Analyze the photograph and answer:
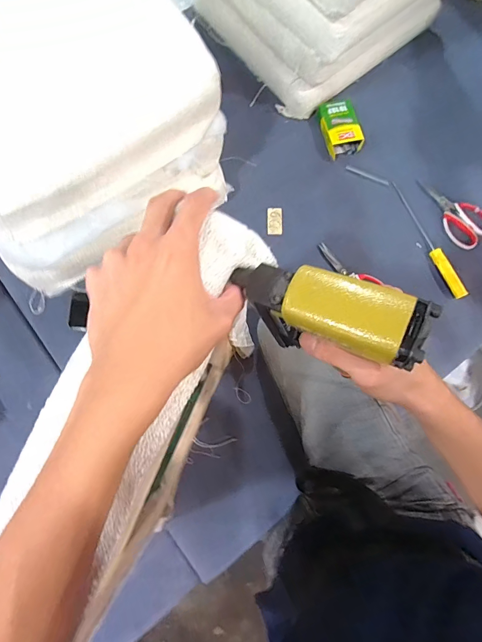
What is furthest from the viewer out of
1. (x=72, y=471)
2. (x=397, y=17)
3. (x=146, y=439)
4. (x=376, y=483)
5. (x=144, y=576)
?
(x=397, y=17)

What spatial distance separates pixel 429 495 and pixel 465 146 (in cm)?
81.1

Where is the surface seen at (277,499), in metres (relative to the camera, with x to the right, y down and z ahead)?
(0.069, 0.338, 0.661)

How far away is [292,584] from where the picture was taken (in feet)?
1.44

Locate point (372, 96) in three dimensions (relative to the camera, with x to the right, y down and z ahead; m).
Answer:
(0.321, -0.547, 0.852)

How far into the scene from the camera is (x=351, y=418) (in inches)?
20.93

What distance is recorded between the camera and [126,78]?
0.56 m

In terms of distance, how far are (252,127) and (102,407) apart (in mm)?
814

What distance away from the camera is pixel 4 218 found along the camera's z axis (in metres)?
0.53

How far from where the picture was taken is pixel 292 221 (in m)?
0.77

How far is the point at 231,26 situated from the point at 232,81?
0.437 feet

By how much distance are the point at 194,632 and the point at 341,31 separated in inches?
71.96

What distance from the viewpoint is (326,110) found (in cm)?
79.8

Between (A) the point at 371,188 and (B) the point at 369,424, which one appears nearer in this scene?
(B) the point at 369,424

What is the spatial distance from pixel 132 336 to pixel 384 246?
2.339 ft

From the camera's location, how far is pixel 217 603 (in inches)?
52.26

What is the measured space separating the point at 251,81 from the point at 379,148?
0.35 meters

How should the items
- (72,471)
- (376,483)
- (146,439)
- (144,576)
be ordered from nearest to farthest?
(72,471) → (146,439) → (376,483) → (144,576)

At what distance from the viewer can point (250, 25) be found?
0.78m

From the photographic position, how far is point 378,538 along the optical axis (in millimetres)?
403

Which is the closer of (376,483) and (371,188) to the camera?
(376,483)

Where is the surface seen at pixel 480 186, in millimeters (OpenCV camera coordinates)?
(564, -318, 822)

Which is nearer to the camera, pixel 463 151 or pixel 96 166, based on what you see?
pixel 96 166
